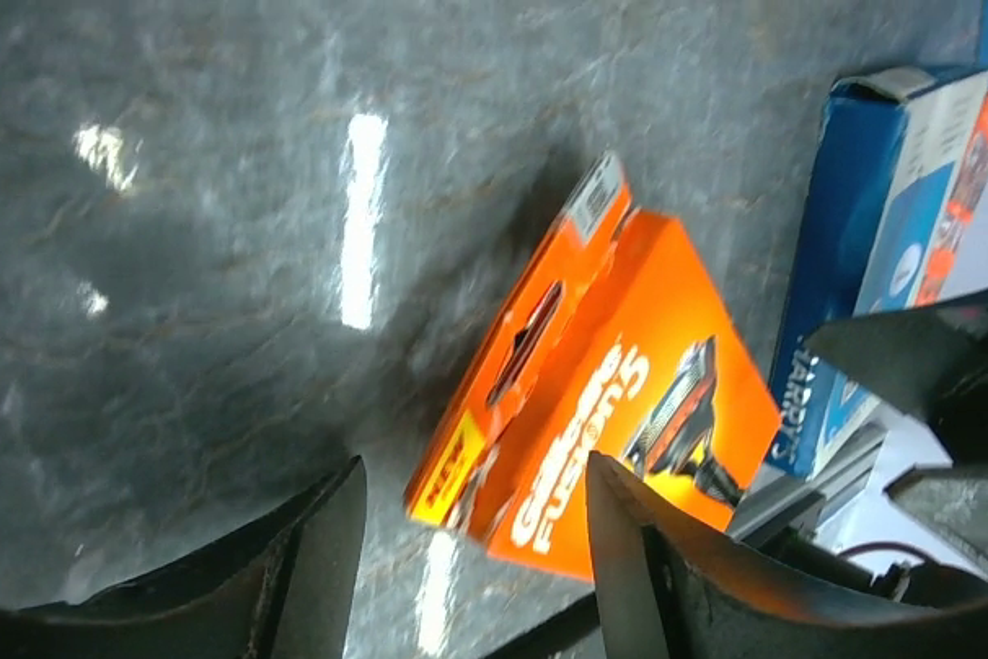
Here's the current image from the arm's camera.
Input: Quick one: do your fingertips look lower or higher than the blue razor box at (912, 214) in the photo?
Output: lower
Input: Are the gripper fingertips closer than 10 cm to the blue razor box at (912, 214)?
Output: no
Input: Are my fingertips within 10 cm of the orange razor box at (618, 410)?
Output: yes
